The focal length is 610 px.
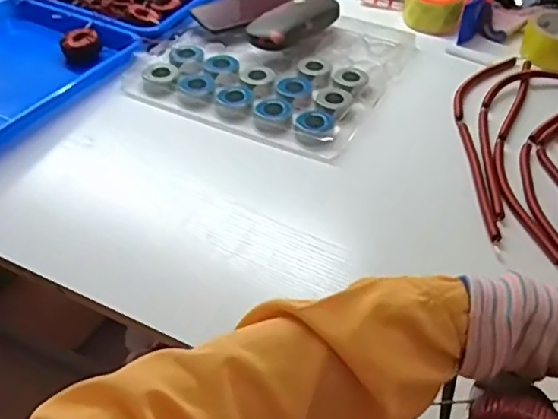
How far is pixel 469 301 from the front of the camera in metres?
0.325

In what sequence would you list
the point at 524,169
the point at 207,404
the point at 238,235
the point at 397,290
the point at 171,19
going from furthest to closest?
1. the point at 171,19
2. the point at 524,169
3. the point at 238,235
4. the point at 397,290
5. the point at 207,404

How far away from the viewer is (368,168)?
2.186ft

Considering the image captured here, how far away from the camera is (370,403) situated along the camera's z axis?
314 millimetres

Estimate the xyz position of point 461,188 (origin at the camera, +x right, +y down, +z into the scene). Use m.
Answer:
(0.197, -0.023, 0.644)

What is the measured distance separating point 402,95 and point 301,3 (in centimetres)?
20.3

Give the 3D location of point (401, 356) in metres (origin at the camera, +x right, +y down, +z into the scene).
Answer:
(0.064, 0.076, 0.310)

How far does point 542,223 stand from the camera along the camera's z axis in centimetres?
59.8

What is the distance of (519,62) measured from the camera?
0.826m

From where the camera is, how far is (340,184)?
641 millimetres

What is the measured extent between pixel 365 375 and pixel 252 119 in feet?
1.542

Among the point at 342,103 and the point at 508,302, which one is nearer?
the point at 508,302

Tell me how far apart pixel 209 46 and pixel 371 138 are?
0.289 meters

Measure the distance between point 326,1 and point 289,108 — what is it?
22.3 centimetres

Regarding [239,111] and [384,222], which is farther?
[239,111]

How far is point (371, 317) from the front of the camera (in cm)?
31.3

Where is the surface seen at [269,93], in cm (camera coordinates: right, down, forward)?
(-1.2, -14.2, 75.5)

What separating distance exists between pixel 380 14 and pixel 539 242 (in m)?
0.529

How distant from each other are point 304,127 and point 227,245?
0.188 meters

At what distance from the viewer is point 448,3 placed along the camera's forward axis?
88.4 cm

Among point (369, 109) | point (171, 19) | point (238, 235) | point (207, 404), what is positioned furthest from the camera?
point (171, 19)

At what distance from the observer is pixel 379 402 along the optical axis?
31.0cm

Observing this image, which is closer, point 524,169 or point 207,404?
point 207,404
